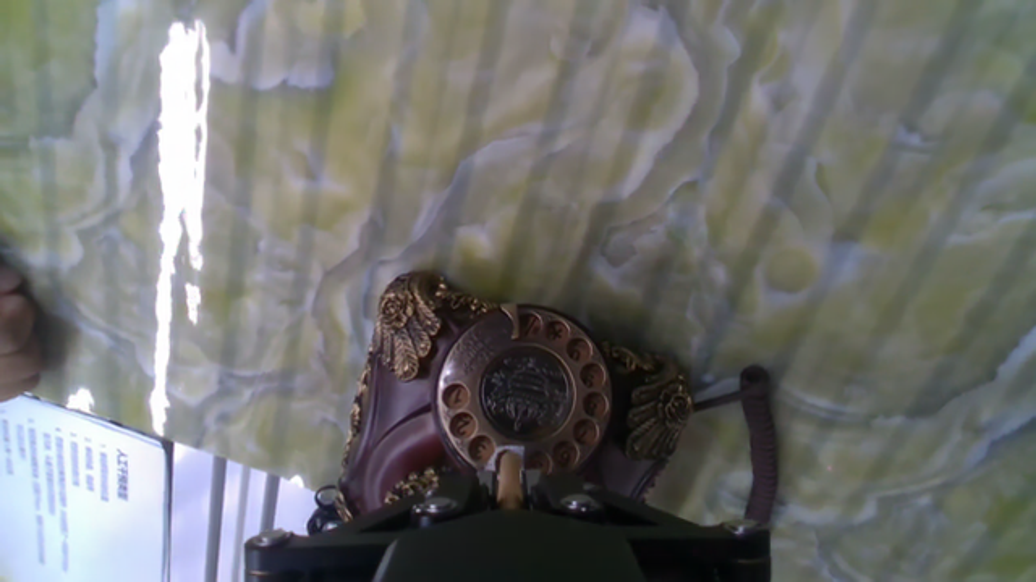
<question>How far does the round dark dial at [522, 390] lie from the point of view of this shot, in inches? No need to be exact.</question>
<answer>Approximately 14 inches</answer>
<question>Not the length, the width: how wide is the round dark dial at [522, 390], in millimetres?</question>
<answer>Approximately 42 millimetres</answer>
